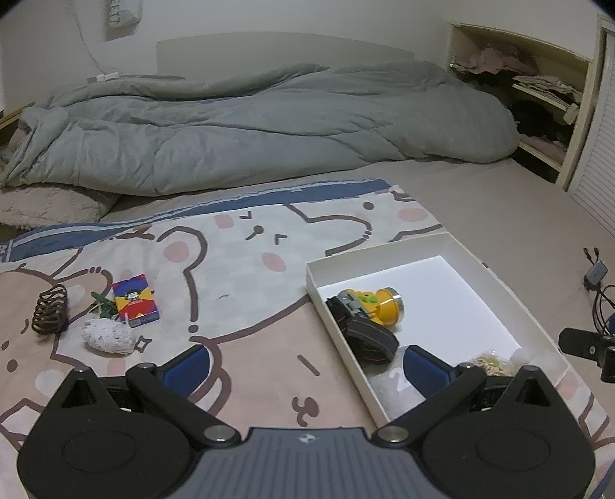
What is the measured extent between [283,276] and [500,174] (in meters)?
0.947

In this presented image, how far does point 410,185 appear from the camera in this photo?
754mm

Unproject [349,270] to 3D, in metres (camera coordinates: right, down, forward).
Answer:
(0.064, 0.031, 0.441)

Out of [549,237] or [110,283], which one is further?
[549,237]

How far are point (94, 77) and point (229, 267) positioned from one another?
2.889 feet

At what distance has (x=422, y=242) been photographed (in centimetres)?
47.2

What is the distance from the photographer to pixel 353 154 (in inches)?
31.19

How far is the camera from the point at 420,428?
5.8 centimetres

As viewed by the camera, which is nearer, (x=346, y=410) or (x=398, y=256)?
(x=346, y=410)

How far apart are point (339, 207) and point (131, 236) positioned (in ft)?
1.366

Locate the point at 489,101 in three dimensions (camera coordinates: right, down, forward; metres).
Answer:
(0.772, -0.659, 0.973)

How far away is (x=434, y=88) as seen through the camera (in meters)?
1.049

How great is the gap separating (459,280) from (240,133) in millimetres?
598

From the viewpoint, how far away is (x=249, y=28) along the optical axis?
0.899m

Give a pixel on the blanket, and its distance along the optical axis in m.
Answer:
[243,267], 0.458 m

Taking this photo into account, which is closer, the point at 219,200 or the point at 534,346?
the point at 534,346

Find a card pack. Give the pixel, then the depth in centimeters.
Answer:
(135,300), 37.5 centimeters

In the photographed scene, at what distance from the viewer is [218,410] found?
0.895ft

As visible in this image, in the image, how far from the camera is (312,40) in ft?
3.299
